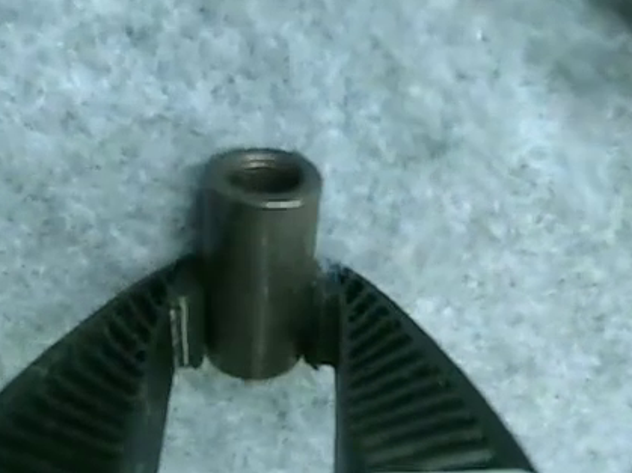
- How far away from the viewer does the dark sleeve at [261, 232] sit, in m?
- I'd estimate 0.098 m.
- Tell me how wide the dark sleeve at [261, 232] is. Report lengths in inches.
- Somewhere near 0.7 in.
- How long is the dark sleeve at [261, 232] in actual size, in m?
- I'd guess 0.038 m.
